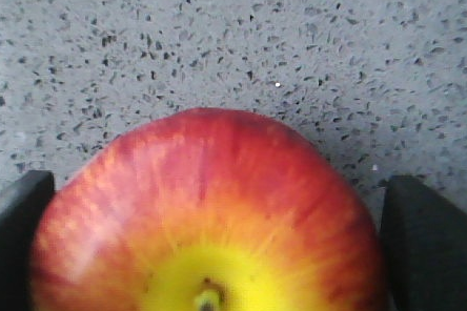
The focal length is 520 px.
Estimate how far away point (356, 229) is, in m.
0.096
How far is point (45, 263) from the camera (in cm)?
9.6
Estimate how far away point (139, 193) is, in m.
0.093
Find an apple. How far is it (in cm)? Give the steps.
Position in the image: (207, 233)
Endpoints: (38, 229), (373, 229)
Size in the image = 373 − 38 = 335 px
Actual size ≈ 6.4 cm
Depth = focal length × actual size ÷ size in the image = 520 × 6.4 ÷ 335 = 9.9 cm
